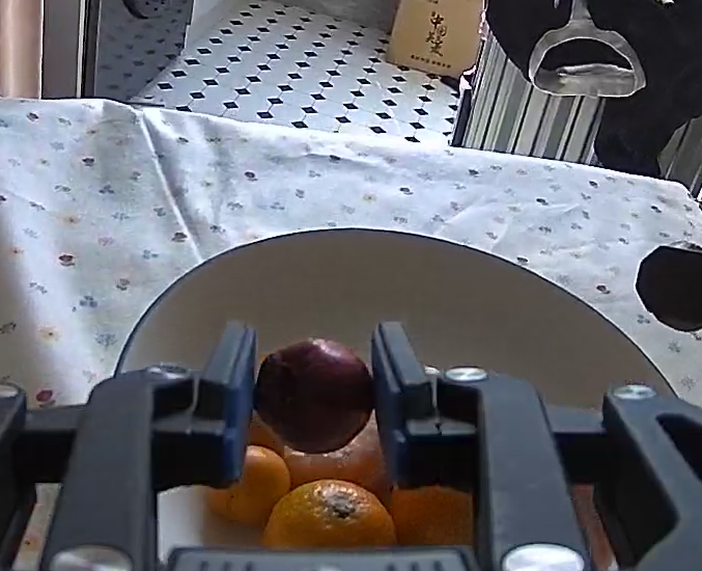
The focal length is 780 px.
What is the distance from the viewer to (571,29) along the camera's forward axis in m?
1.087

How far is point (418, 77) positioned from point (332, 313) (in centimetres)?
220.3

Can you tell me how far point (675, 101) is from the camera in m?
1.073

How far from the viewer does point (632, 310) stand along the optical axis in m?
0.381

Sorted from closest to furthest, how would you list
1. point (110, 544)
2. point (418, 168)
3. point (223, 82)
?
1. point (110, 544)
2. point (418, 168)
3. point (223, 82)

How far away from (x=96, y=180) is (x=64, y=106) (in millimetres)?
73

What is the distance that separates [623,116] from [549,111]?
13.2cm

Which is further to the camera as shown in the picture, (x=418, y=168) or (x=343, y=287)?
(x=418, y=168)

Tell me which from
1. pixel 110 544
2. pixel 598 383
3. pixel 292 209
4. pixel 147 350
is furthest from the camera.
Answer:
pixel 292 209

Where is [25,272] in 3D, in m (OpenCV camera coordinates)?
(-0.133, -0.002, 0.296)

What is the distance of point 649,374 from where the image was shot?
29.2 centimetres

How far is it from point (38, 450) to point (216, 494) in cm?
14.9

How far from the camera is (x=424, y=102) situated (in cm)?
226.0

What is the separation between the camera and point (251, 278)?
0.294m

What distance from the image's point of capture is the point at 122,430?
3.45 inches

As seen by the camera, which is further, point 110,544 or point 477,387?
point 477,387

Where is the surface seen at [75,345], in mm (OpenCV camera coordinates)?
(-104, 25, 280)

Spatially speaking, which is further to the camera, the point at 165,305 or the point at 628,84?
the point at 628,84

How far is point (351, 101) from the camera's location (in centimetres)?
216.2

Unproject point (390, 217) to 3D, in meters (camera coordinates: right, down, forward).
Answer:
(0.021, -0.036, 0.411)

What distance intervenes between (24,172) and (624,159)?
3.356 ft

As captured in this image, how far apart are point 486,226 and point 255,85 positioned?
5.956 feet

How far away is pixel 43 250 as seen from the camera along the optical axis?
31.7cm
